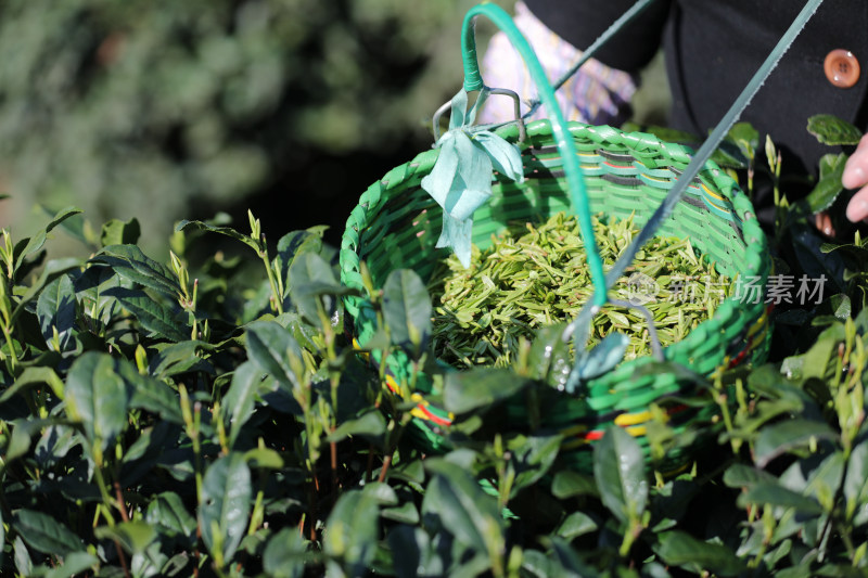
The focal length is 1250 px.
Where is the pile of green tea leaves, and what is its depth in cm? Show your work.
Pixel: (563, 286)
Opposite edges: (435, 304), (728, 280)
Span in the image = sqrt((728 - 435)^2 + (304 - 280)^2) = 294 px
Real span: about 18.0 cm
Distance from the camera = focal length * real span / span in the image = 1250 * 18.0 / 294 = 76.5 cm
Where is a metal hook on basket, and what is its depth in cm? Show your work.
Pixel: (486, 92)
Opposite edges: (434, 115), (521, 108)
Span in the image = sqrt((521 - 434)^2 + (115 - 108)^2) = 87 px
Real span: about 5.3 cm
Distance from the camera = focal length * real span / span in the image = 1250 * 5.3 / 87 = 76.1 cm
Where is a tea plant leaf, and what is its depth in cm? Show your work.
Pixel: (97, 399)
Opposite edges: (89, 351), (100, 464)
Span in the image = sqrt((100 - 89)^2 + (464 - 351)^2) = 114 px
Real span: about 5.5 cm
Distance from the camera = focal length * real span / span in the image = 1250 * 5.5 / 114 = 60.3 cm
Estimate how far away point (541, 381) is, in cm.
60.8
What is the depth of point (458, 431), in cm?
61.2
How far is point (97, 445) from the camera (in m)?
0.606
